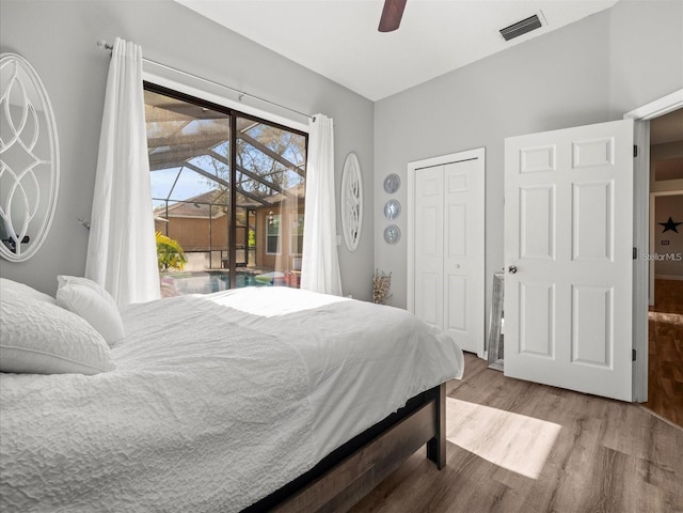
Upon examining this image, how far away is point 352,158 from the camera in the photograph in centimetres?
409

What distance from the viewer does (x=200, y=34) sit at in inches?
107

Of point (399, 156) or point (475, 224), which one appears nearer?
point (475, 224)

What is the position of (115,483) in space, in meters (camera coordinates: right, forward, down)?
(-0.48, 0.73, 0.48)

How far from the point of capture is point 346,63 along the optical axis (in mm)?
3477

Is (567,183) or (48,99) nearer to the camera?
(48,99)

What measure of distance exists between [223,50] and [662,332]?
5625mm

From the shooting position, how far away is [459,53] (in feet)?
10.9

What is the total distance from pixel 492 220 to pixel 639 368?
160cm

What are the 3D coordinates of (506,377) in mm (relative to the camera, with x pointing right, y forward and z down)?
(1411, 2959, 1037)

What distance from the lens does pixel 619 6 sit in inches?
102

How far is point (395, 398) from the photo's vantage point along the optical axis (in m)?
1.44

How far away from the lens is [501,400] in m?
2.53

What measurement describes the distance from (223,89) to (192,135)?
0.46 meters

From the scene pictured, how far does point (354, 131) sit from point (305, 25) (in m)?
1.40

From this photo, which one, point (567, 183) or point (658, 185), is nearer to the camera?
point (567, 183)

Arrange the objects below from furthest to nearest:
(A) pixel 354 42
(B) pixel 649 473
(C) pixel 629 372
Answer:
(A) pixel 354 42, (C) pixel 629 372, (B) pixel 649 473

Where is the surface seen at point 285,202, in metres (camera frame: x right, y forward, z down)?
(-0.59, 3.63, -0.57)

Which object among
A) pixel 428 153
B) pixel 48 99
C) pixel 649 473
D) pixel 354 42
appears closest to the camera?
pixel 649 473

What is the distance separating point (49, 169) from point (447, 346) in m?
2.50

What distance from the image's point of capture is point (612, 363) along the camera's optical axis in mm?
2521

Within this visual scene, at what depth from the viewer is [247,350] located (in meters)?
1.17

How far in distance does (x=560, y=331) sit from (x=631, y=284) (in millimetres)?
579
